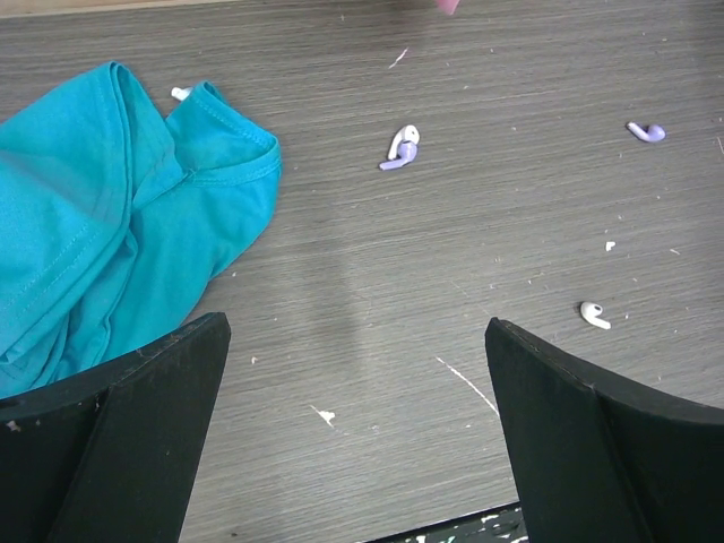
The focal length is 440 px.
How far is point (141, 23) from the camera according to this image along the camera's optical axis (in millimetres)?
334

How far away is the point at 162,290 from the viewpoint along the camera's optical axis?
298 millimetres

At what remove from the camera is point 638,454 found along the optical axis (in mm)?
68

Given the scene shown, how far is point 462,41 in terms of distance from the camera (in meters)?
0.38

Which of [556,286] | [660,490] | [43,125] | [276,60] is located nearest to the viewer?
[660,490]

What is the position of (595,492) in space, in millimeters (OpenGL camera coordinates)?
(43, -40, -80)

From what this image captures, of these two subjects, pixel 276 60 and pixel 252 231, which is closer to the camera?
pixel 252 231

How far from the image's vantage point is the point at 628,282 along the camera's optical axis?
15.07 inches

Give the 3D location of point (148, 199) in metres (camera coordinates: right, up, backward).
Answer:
(-0.144, 0.050, -0.298)

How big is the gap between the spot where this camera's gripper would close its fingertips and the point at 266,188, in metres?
0.20

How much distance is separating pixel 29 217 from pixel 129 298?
77 millimetres

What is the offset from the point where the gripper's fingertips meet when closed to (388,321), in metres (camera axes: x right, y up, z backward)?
(0.023, -0.021, -0.198)

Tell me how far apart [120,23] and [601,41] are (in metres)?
0.40

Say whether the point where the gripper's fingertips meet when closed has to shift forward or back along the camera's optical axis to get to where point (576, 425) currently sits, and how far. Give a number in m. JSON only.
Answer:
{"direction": "back", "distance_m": 0.062}

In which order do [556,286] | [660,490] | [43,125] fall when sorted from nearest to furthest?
[660,490] < [43,125] < [556,286]

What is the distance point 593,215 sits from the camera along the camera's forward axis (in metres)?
0.38

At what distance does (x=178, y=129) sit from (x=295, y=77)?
0.327ft

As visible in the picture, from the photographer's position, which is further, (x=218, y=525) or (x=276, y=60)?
(x=276, y=60)

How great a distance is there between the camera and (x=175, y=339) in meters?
0.12

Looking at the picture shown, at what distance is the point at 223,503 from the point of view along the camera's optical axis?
32.0 centimetres

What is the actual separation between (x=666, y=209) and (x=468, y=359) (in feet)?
0.75

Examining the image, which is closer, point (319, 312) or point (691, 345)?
point (319, 312)

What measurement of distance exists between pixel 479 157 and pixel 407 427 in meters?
0.23

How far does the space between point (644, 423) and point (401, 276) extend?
28.6cm

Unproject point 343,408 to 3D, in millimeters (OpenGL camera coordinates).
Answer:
(-14, -103, -338)

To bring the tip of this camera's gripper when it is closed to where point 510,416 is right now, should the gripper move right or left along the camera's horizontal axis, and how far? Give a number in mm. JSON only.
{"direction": "right", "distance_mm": 44}

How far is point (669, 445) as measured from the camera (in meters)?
0.06
